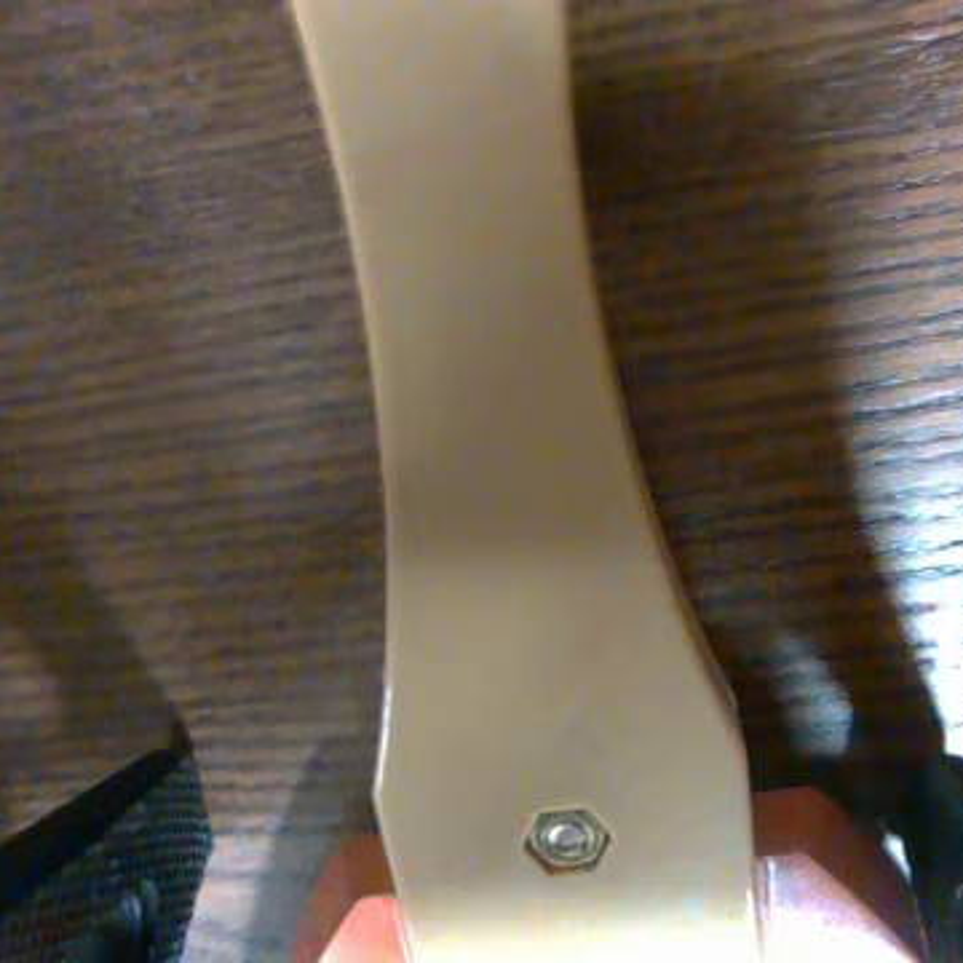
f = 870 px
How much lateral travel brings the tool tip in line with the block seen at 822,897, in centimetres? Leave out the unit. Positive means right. +2.6
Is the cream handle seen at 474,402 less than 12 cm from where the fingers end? Yes.
